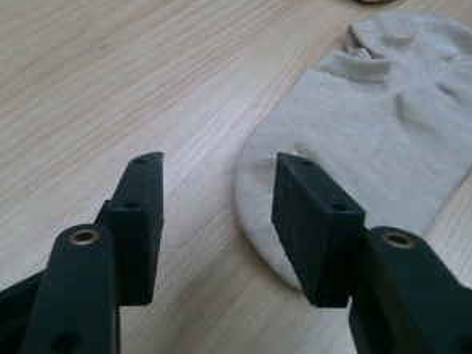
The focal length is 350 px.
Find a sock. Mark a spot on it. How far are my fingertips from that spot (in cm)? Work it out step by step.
Where the fingertips would meet: pixel (215, 185), depth: about 11.4 cm
Sock: pixel (384, 114), depth: about 16.9 cm
Forward = object depth - fingertip depth = 16.9 - 11.4 = 5.5 cm
Right of the fingertips: about 8.8 cm
Down from the fingertips: about -3.1 cm
Total distance = sqrt(forward^2 + right^2 + down^2) = sqrt(5.5^2 + 8.8^2 + (-3.1)^2) = 10.8 cm
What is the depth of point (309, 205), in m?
0.080
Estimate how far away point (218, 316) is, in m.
0.126
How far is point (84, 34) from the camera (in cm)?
21.1
